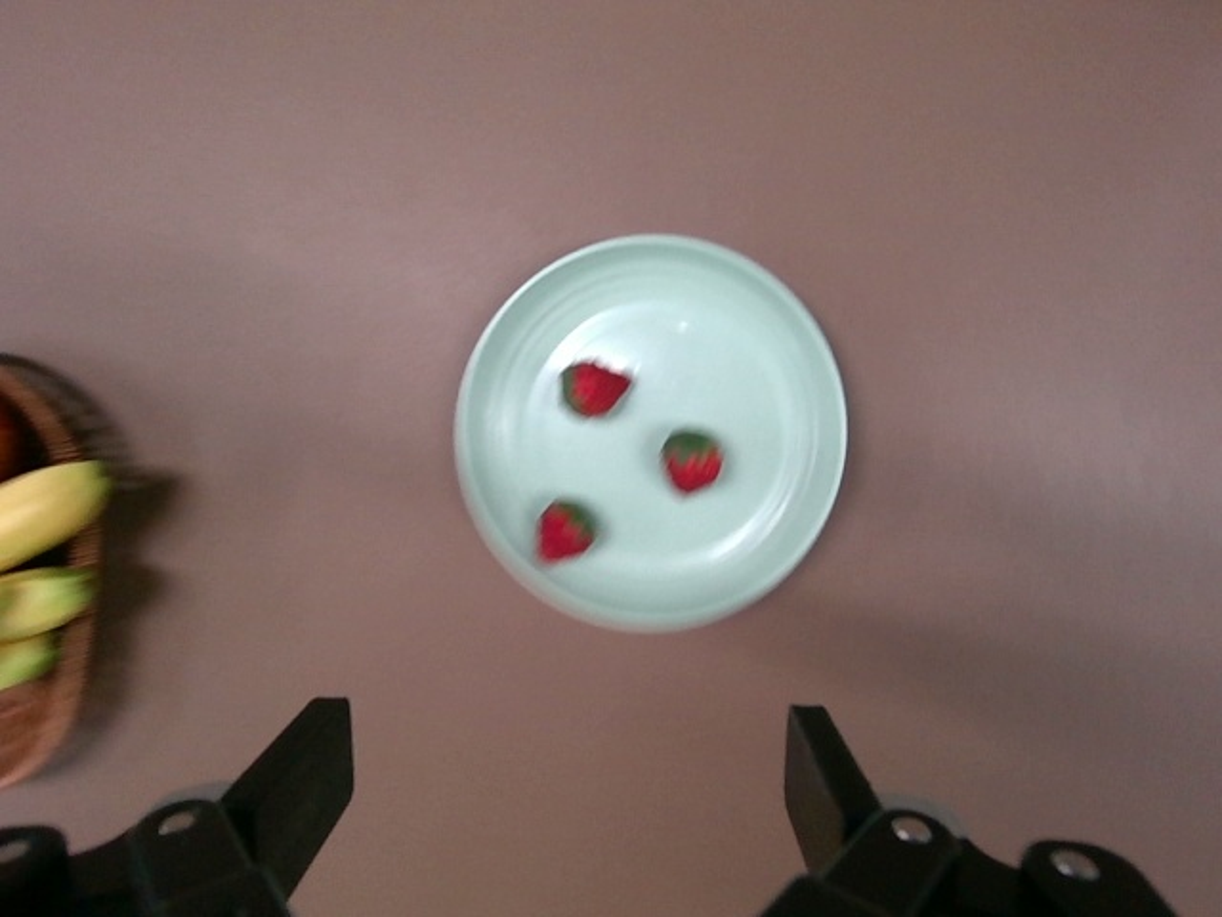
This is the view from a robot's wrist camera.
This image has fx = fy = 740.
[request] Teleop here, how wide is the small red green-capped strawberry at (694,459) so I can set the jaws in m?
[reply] That'd be about 0.03m.
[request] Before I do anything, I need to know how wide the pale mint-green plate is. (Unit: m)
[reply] I'd estimate 0.20m.
